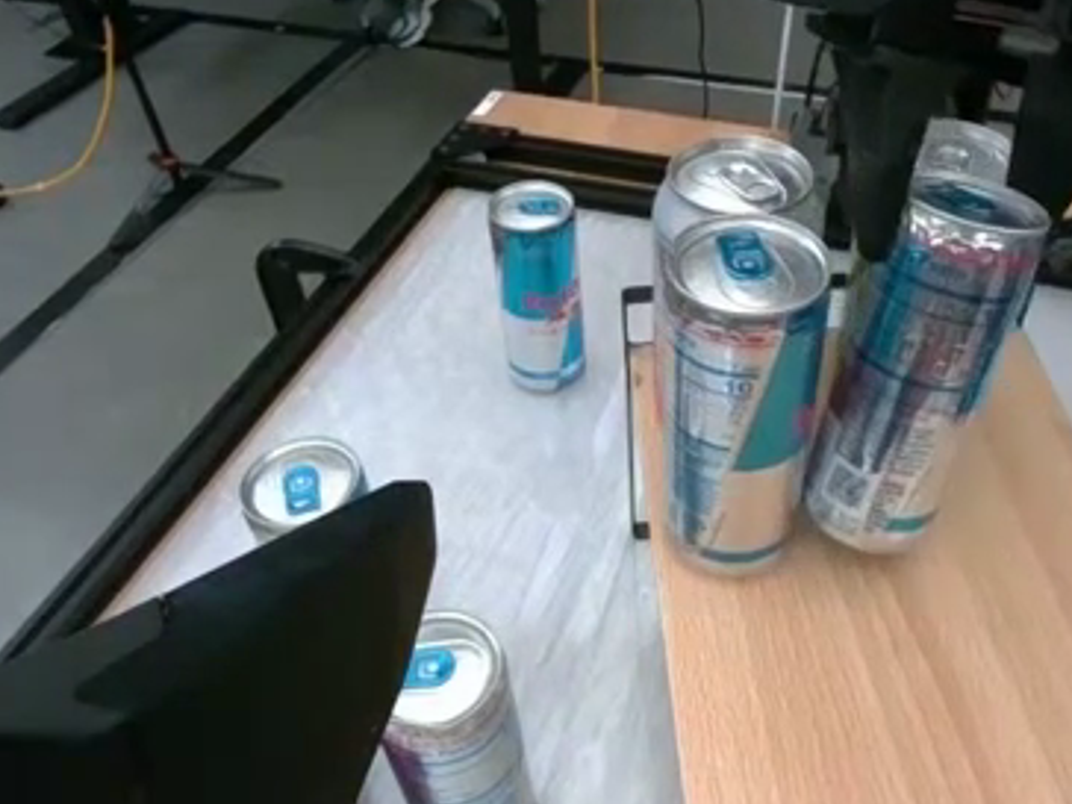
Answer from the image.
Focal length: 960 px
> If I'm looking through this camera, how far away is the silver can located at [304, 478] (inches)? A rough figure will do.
Approximately 16 inches
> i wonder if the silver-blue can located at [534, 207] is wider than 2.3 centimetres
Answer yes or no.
Yes
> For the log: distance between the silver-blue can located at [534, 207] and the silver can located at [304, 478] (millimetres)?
Approximately 227 millimetres
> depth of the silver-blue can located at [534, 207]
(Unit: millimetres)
Approximately 577 millimetres
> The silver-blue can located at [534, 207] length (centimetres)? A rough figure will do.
Approximately 14 centimetres
